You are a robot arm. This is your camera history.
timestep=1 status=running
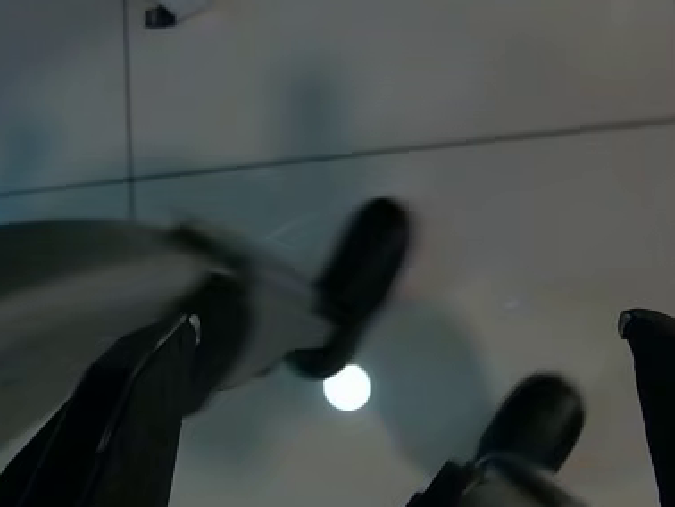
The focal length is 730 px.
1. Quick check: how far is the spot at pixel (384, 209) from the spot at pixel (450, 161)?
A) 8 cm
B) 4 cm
A
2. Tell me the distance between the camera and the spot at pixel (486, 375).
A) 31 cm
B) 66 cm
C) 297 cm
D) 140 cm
B
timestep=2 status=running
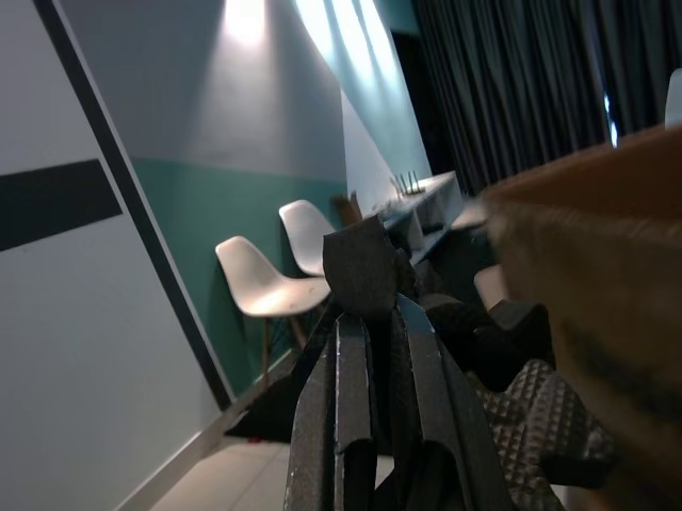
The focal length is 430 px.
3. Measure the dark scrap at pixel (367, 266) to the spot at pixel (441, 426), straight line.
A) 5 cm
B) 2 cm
A
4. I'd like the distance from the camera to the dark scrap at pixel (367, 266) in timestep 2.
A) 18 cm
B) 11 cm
B
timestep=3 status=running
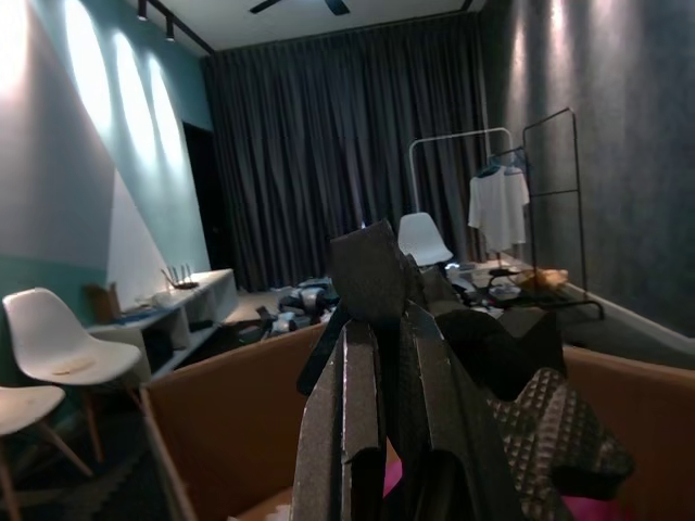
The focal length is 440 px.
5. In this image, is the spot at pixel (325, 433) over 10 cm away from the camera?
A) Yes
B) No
B
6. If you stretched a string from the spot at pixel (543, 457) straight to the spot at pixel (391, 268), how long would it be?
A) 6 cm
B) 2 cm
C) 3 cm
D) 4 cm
A
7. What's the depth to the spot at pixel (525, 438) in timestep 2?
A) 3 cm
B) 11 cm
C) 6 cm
B
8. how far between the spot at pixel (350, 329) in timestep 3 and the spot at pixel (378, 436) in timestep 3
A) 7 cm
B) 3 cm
B
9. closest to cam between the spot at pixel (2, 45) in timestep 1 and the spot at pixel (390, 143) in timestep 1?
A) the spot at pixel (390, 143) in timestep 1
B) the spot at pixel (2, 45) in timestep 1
A
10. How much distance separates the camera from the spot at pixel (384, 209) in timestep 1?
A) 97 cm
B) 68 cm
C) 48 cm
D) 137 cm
B
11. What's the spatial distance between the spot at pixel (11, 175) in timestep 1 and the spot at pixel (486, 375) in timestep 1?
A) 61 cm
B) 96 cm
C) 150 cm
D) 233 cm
A
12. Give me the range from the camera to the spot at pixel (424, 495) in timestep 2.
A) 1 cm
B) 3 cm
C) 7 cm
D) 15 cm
C
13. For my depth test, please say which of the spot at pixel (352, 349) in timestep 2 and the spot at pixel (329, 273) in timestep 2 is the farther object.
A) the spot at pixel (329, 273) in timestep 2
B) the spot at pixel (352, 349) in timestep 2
A
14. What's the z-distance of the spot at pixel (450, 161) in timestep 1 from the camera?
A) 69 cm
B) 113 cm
A
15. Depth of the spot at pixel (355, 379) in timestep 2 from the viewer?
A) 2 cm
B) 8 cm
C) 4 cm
B
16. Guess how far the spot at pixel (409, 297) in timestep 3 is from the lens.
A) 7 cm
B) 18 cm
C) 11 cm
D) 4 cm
C
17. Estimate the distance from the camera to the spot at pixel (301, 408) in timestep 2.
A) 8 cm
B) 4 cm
A
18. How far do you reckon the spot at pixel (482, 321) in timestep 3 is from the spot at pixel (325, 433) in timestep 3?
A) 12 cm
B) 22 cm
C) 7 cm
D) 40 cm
C
